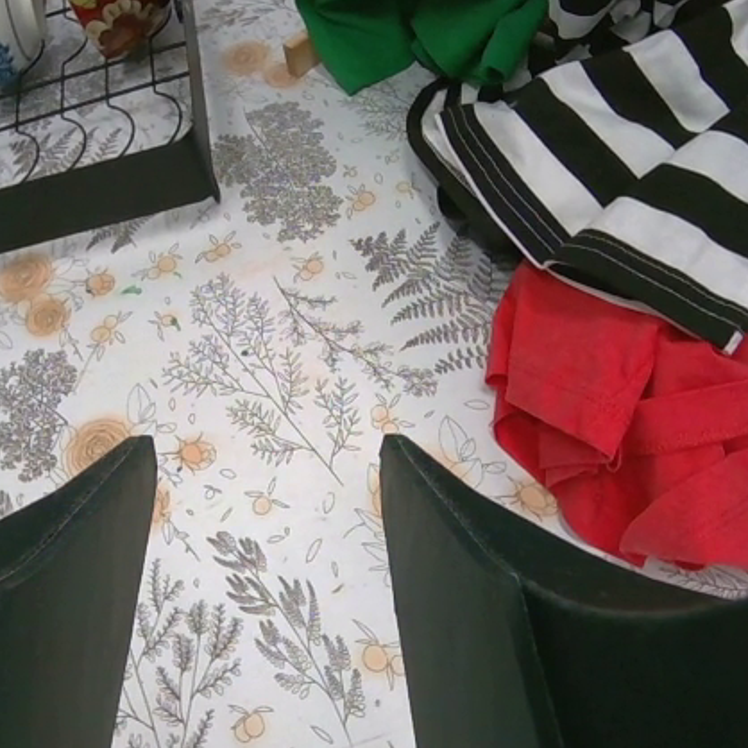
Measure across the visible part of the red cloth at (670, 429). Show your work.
Actual span ≈ 8.9 cm
Edge pixels: (649, 555), (687, 337)
Apparent span = √((687 − 649)² + (555 − 337)²) = 221 px
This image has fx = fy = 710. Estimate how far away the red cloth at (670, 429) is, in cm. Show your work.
Depth = focal length × actual span / apparent span = 710 × 8.9 / 221 = 28.6 cm
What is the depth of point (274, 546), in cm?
34.1
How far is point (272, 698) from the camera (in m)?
0.307
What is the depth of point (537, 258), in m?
0.328
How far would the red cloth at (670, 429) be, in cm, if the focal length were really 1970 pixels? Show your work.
Depth = focal length × actual span / apparent span = 1970 × 8.9 / 221 = 79.3 cm
